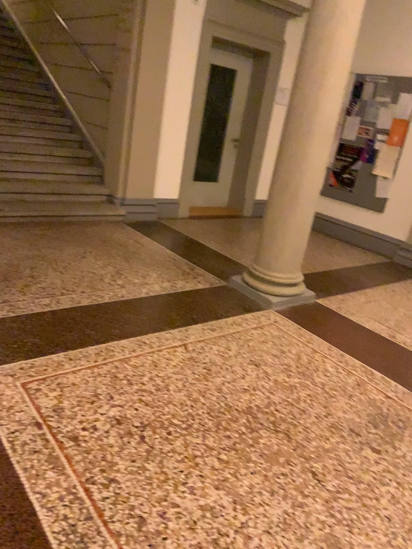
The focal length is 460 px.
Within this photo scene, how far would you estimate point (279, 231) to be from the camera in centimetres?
357

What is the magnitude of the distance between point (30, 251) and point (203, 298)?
157cm

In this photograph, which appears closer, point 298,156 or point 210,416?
point 210,416

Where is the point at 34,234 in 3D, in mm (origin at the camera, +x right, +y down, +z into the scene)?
(-1633, -332, 4375)

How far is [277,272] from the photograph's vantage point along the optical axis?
3.69 meters

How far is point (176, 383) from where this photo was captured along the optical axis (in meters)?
2.41

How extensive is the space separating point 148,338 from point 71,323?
1.60 ft

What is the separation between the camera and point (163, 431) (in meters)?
2.05

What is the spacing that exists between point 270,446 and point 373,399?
0.84 meters

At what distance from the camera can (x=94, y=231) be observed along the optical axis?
4715 mm

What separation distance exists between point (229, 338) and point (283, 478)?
1.17 metres

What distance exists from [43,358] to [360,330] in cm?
230

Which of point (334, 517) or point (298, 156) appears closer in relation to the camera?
point (334, 517)

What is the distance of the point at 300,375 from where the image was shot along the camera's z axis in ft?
8.87

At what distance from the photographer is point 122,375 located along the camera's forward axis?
2395 mm

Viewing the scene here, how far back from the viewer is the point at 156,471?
71.5 inches

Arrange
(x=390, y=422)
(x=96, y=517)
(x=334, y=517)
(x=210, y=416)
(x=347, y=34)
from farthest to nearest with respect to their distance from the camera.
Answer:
(x=347, y=34) > (x=390, y=422) > (x=210, y=416) > (x=334, y=517) > (x=96, y=517)

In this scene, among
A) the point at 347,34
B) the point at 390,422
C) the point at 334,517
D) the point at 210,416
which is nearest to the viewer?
the point at 334,517

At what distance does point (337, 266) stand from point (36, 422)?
3.75 meters

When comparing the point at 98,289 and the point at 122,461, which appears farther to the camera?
the point at 98,289

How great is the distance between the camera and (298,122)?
3322mm

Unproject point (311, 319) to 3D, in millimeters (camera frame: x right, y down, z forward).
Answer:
(814, 393, 3520)

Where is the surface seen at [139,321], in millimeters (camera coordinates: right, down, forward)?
(-431, 348, 2998)
